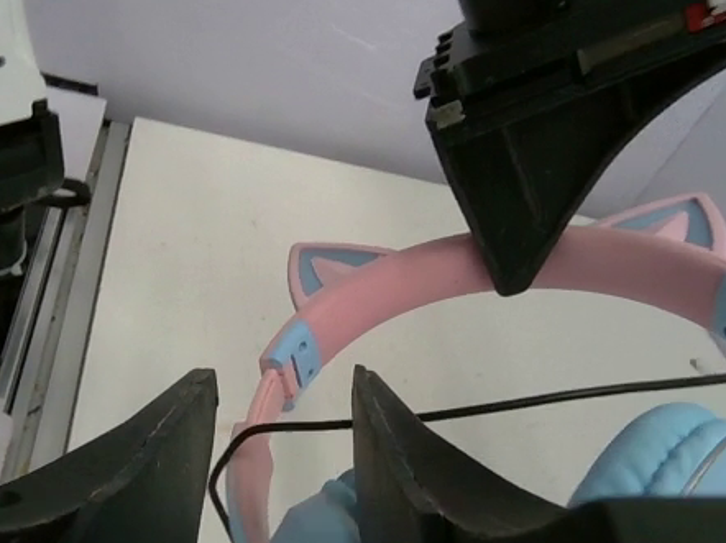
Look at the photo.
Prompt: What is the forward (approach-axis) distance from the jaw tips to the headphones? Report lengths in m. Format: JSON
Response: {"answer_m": 0.084}

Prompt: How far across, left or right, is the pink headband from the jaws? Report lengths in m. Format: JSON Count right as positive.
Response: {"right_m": 0.021}

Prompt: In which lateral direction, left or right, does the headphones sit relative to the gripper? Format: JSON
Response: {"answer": "right"}

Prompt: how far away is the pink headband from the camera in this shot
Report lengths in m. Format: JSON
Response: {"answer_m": 0.259}

